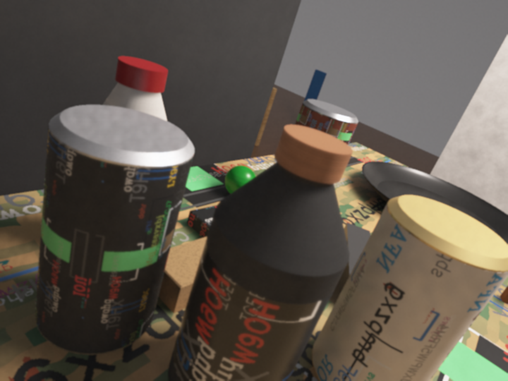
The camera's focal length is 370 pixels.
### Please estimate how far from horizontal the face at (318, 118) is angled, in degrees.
90°

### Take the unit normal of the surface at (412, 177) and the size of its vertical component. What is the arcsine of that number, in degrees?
61°

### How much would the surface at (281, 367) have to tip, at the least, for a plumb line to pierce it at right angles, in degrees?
90°

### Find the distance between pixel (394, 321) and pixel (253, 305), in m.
0.082 metres

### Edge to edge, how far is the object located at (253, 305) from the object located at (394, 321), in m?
0.025 metres

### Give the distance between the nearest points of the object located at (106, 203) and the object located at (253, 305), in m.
0.020 metres

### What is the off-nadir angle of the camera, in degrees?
66°

